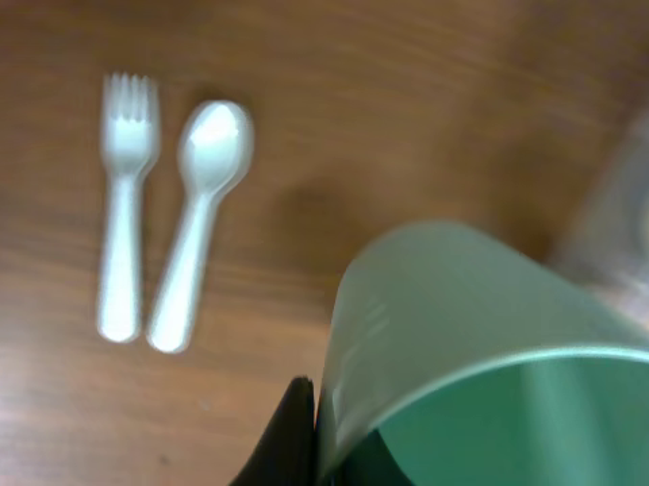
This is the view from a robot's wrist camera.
> I need to know which of the surface at [206, 359] and the surface at [377, 455] is farther from the camera.
the surface at [206, 359]
> Say which is nearer to the lens: the surface at [194, 100] or the surface at [271, 412].
the surface at [194, 100]
> distance from camera to the surface at [321, 155]?
11.0 inches
> What is the true 3D distance from the surface at [206, 359] to the surface at [271, 412]?
2.4 inches
> In this image, is the surface at [595, 69] over 5 inches away from the camera? (Y/N)
Y
